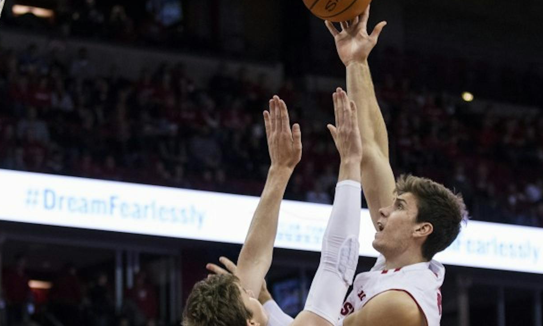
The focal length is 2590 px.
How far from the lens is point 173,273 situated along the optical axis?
40614mm

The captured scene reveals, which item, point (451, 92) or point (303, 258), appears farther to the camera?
point (451, 92)

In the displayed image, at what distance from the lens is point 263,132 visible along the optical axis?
128 ft

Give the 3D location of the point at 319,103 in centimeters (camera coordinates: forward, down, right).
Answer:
(4526, -103, 83)

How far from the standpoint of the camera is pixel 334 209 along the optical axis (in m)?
7.46

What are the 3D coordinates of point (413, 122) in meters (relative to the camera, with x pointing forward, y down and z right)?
(44.13, -0.69, 2.42)

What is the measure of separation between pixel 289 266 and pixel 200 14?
7.52 meters

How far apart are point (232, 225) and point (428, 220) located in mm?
26510

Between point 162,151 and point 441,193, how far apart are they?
28845 mm

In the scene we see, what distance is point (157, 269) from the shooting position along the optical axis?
4111 cm

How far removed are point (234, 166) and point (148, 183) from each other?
15.6 ft

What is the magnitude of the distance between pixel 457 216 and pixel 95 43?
34.5 m

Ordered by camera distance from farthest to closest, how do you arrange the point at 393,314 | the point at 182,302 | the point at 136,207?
the point at 182,302 > the point at 136,207 > the point at 393,314

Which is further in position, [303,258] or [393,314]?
[303,258]

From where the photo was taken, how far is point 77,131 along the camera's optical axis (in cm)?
3639

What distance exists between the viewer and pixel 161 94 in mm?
39609

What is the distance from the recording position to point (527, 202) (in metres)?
42.4

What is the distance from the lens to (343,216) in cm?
739

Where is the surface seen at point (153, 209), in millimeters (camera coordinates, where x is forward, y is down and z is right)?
(33718, 606, -1532)

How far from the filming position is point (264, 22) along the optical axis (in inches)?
1978

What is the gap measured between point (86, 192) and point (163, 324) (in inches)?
134

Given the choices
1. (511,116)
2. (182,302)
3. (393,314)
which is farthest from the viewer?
(511,116)

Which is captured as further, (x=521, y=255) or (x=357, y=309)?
(x=521, y=255)
